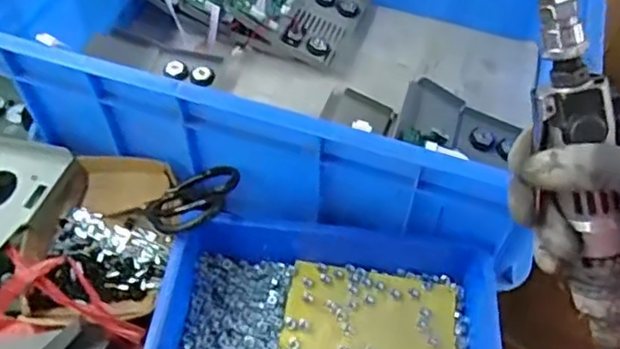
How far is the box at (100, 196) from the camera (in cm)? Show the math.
Edges: (121, 156), (121, 319)
Actual span ≈ 16.9 cm
Apparent span = 319 - 156 = 163 px
Focal length ≈ 620 px
Distance = focal length · actual span / apparent span = 620 · 16.9 / 163 = 64.3 cm
